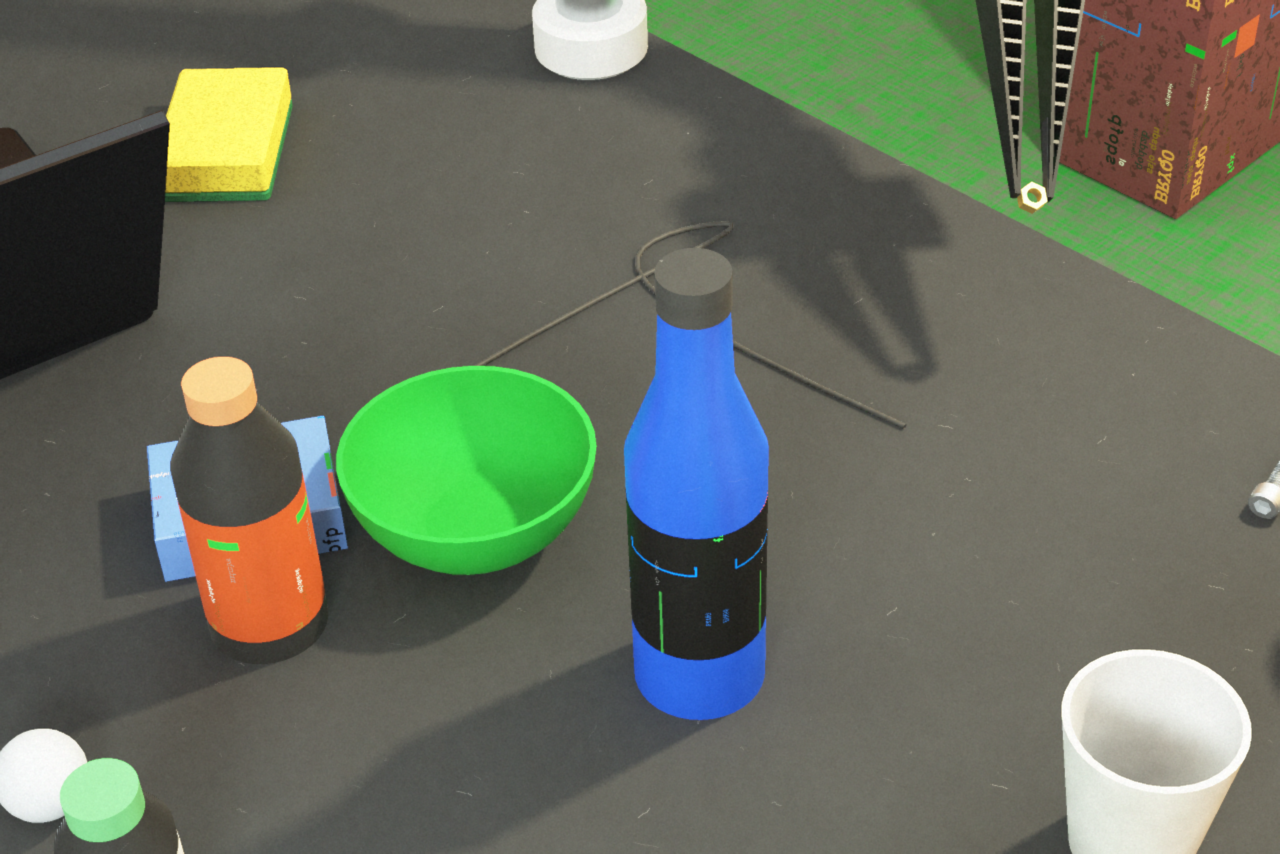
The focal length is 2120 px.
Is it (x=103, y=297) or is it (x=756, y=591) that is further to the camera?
(x=103, y=297)

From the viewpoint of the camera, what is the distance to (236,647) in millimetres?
976

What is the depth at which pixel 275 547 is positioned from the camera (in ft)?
3.07

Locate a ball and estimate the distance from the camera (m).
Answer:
(37, 773), 0.892 m

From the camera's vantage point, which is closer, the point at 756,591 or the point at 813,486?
the point at 756,591

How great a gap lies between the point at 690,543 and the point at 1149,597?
253 mm

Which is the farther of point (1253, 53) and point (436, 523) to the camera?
point (1253, 53)

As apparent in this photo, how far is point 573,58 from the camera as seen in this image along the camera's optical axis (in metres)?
1.32

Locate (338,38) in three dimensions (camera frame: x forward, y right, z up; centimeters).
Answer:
(138.4, -19.7, 25.4)

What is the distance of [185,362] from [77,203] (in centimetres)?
15.0

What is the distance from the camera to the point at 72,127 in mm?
1316

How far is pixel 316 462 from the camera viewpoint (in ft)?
3.41

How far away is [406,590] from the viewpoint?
1013 millimetres

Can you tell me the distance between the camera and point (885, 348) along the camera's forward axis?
1.14 m

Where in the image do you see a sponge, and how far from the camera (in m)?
(226,134), 1.255 m

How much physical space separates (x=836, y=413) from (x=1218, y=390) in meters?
0.20

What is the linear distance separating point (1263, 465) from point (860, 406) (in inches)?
8.02

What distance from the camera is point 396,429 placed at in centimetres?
105.2

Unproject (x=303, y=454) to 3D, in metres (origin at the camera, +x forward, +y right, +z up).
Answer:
(1.043, -0.166, -0.014)
